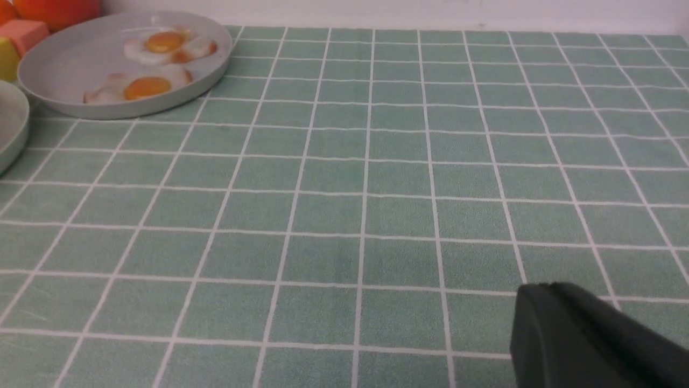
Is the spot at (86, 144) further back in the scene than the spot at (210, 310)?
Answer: yes
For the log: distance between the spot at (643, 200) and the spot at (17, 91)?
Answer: about 49.2 cm
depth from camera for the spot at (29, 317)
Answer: about 26.9 cm
